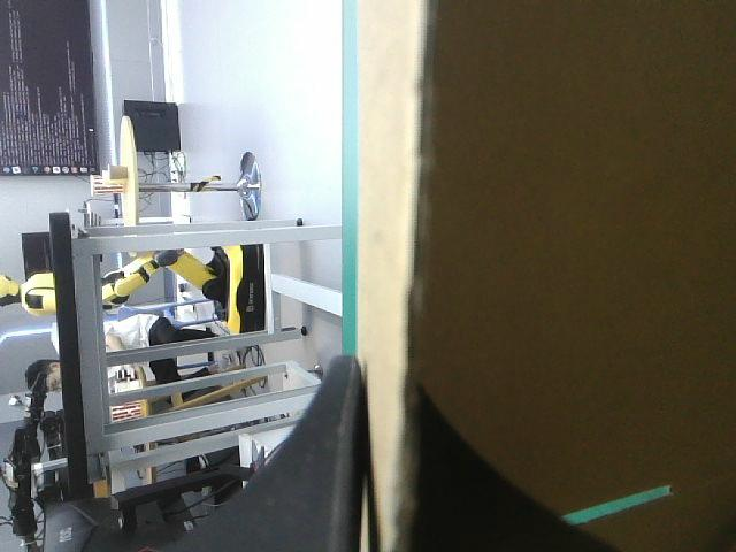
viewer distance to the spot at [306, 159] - 101.3 inches
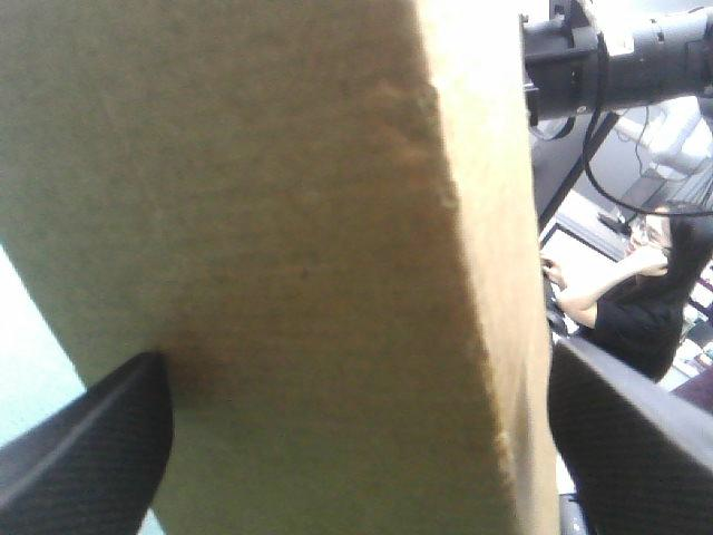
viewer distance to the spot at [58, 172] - 4.1 inches
